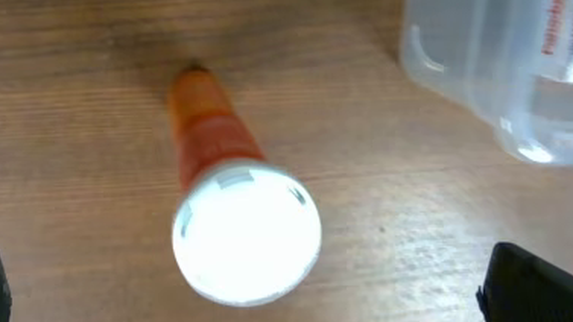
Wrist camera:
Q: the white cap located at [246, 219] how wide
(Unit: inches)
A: Roughly 1.3 in.
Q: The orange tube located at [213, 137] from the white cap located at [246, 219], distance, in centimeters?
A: About 3.7 cm, straight-line.
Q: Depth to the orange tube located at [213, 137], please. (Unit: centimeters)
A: It's about 14.2 cm away.
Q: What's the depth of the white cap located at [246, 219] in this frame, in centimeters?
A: The depth is 11.0 cm.
